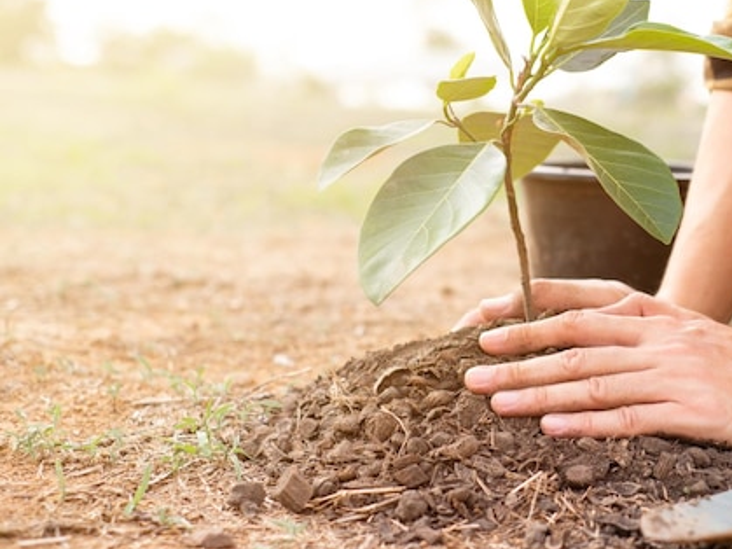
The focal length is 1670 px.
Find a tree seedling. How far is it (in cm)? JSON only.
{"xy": [526, 128], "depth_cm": 92.5}
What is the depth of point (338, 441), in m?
0.891
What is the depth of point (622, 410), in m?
0.872
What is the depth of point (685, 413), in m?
0.865
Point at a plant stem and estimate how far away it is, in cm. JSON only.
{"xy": [514, 189], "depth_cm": 92.6}
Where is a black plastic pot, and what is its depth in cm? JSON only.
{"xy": [587, 229], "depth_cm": 126.1}
